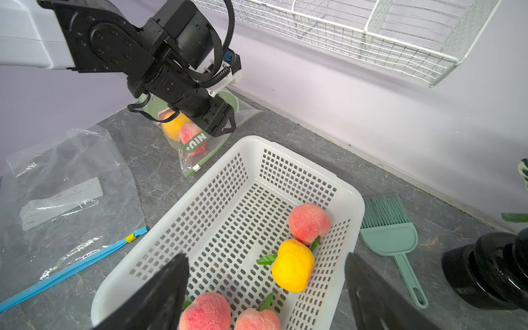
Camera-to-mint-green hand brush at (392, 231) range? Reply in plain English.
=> The distance between the lens and the mint-green hand brush at (392, 231) is 39 centimeters.
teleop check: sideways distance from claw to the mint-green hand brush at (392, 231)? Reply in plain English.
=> The TCP must translate sideways to align with the mint-green hand brush at (392, 231), by 26 centimeters right.
